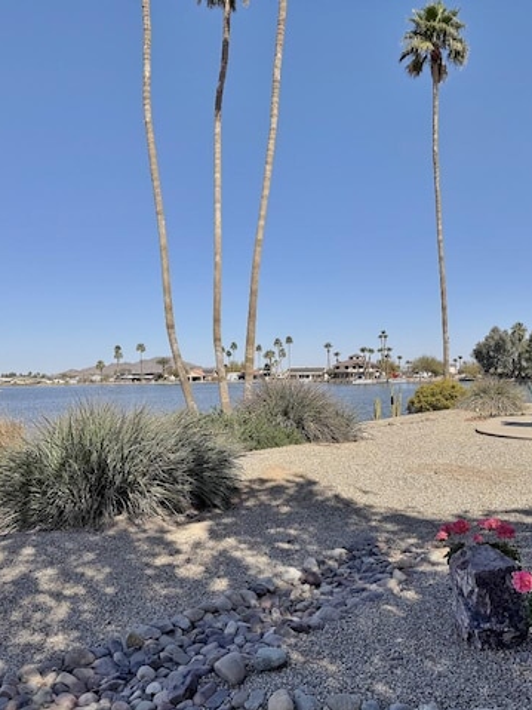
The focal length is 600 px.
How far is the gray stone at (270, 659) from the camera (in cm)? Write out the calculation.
Edges: (252, 659), (288, 659)
Real size ≈ 17.5 cm
Size in pixels = 288 − 252 = 36 px
Distance from the camera = focal length × real size ÷ size in pixels = 600 × 17.5 ÷ 36 = 291.7 cm
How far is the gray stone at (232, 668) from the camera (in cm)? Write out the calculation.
Edges: (213, 668), (247, 668)
Real size ≈ 15.8 cm
Size in pixels = 247 − 213 = 34 px
Distance from the camera = focal length × real size ÷ size in pixels = 600 × 15.8 ÷ 34 = 278.8 cm
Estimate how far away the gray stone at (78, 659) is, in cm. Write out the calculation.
Edges: (62, 662), (95, 656)
Real size ≈ 16.8 cm
Size in pixels = √((95 − 62)² + (662 − 656)²) = 34 px
Distance from the camera = focal length × real size ÷ size in pixels = 600 × 16.8 ÷ 34 = 296.5 cm
